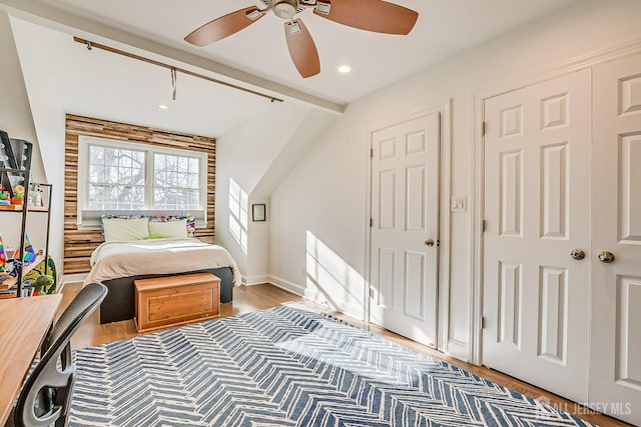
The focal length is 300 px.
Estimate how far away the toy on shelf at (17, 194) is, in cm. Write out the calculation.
Edge pixels: (19, 184), (17, 204)
Actual size ≈ 14.5 cm
Size in pixels = √((19 − 17)² + (204 − 184)²) = 20 px
Depth = focal length × actual size ÷ size in pixels = 300 × 14.5 ÷ 20 = 217.5 cm
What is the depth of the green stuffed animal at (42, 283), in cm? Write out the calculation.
Edge pixels: (31, 283), (53, 283)
Actual size ≈ 18.4 cm
Size in pixels = 53 − 31 = 22 px
Depth = focal length × actual size ÷ size in pixels = 300 × 18.4 ÷ 22 = 250.9 cm
